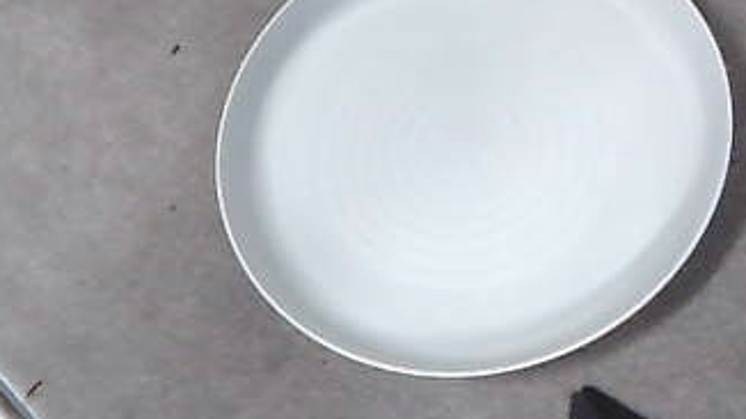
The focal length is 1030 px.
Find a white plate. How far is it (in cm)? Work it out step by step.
Position in the image: (477, 140)
Endpoints: (216, 145), (733, 145)
Span in pixels = 733 - 216 = 517 px
Physical span ~ 18.7 cm
Distance from the camera = focal length * physical span / span in pixels = 1030 * 18.7 / 517 = 37.3 cm
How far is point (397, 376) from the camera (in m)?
0.37
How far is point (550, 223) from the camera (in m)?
0.37
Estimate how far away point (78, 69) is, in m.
0.48
